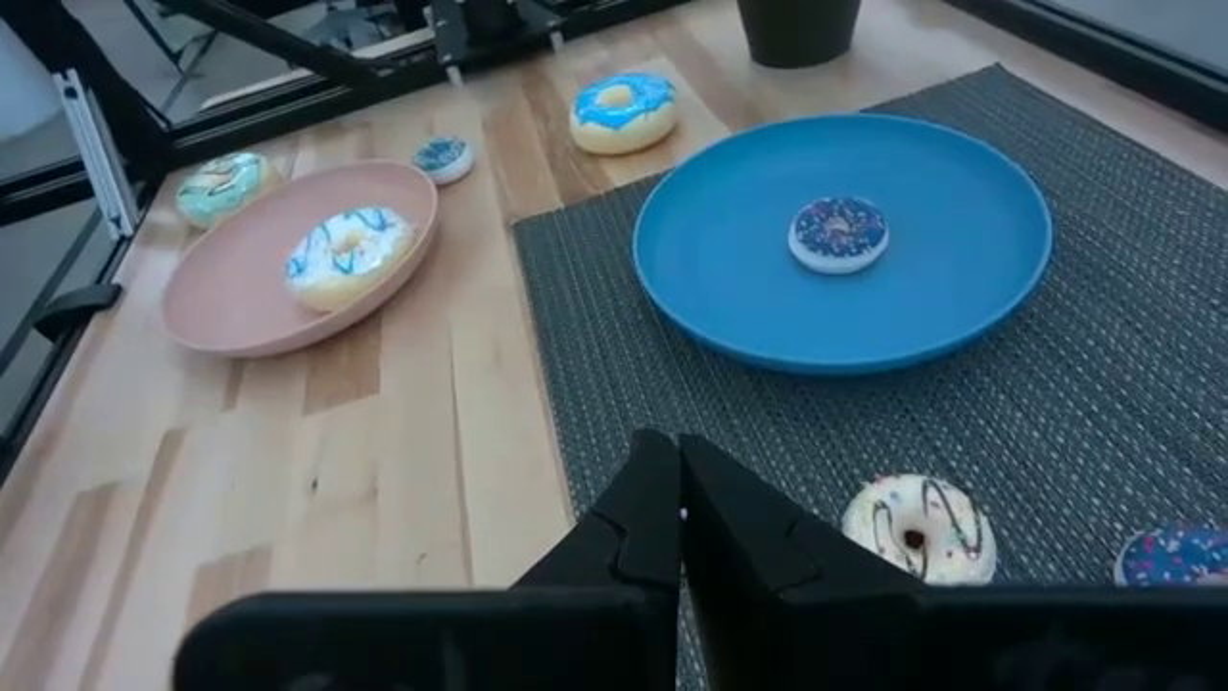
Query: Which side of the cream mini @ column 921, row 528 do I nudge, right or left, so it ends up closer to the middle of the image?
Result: right
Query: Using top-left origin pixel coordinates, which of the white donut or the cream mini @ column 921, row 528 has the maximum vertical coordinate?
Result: the cream mini
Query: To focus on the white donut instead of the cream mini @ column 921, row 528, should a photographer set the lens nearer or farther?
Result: farther
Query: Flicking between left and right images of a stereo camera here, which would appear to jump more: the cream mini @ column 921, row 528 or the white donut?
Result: the cream mini
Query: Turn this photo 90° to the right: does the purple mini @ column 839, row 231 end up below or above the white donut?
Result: below
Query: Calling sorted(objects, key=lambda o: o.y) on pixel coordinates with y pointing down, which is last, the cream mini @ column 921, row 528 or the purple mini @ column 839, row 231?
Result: the cream mini
